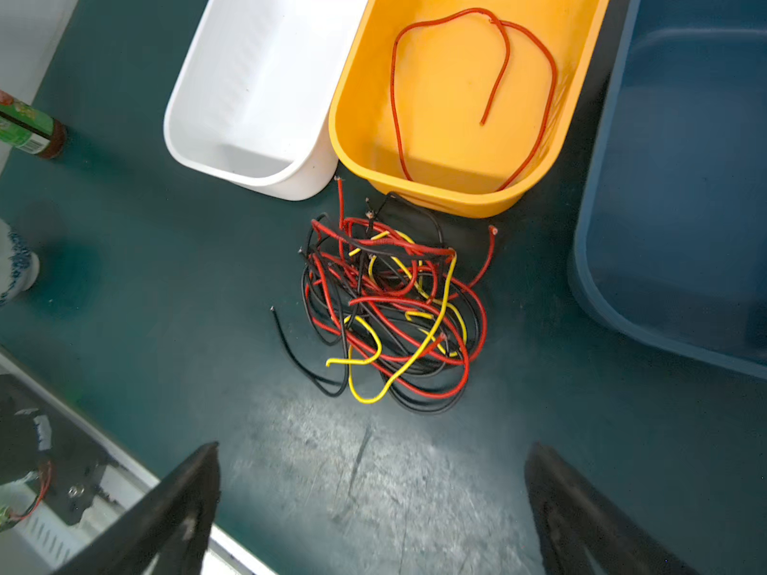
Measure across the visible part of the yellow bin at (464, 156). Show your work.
Physical size: about 16.5 cm
Edges: (351, 50), (570, 120)
Size in pixels = sqrt((570 - 351)^2 + (120 - 50)^2) = 230 px
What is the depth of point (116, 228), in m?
0.386
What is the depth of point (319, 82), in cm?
33.4
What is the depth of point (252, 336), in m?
0.310
